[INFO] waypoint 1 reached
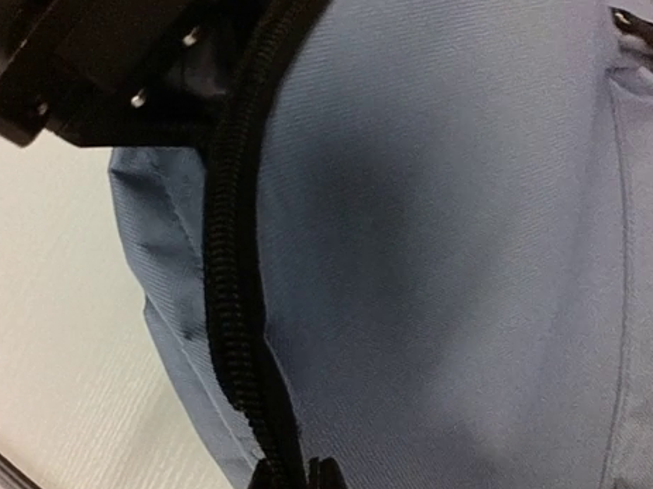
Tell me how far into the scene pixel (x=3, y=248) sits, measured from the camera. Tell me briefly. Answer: Roughly 20.8 cm from the viewpoint.
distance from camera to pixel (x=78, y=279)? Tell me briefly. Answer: Maybe 20.4 cm.
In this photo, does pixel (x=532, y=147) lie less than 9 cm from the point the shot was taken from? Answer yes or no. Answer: No.
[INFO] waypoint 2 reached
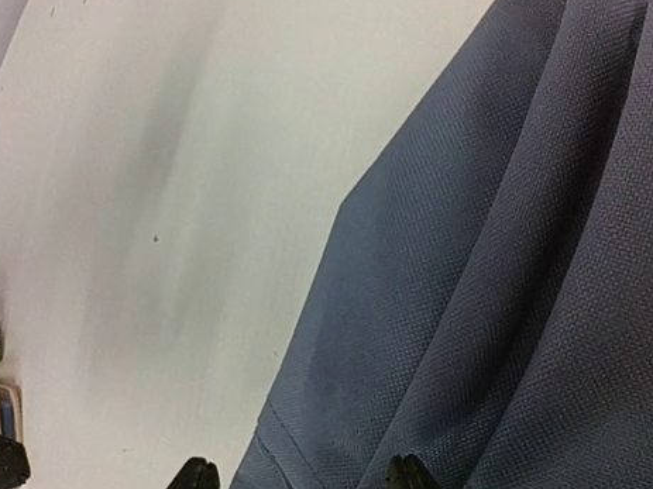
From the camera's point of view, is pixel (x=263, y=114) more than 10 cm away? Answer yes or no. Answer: Yes.
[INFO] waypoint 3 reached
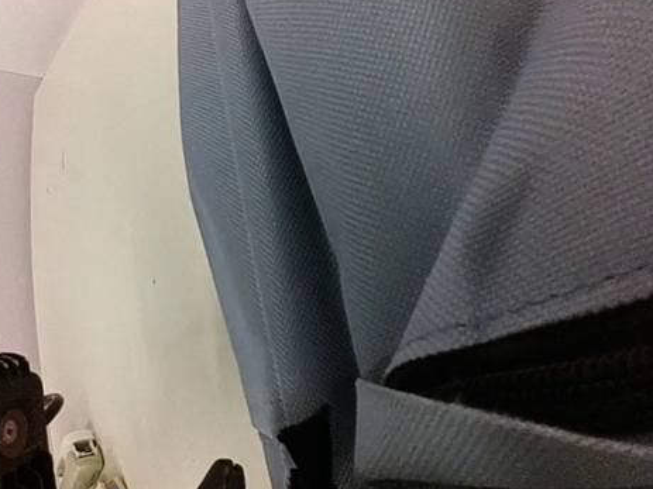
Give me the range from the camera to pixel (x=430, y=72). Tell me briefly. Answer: Depth: 9.0 cm.
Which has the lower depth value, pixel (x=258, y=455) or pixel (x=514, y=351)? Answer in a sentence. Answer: Pixel (x=514, y=351) is in front.
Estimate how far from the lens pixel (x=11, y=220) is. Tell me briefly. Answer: Maybe 56.7 cm.
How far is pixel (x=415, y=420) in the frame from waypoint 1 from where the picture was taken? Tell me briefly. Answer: Estimated at 15.8 cm.
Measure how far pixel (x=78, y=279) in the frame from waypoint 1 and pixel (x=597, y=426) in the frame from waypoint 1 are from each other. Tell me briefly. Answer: Looks like 23.3 cm.
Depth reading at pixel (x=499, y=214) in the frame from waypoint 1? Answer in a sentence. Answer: It's 16.1 cm away.
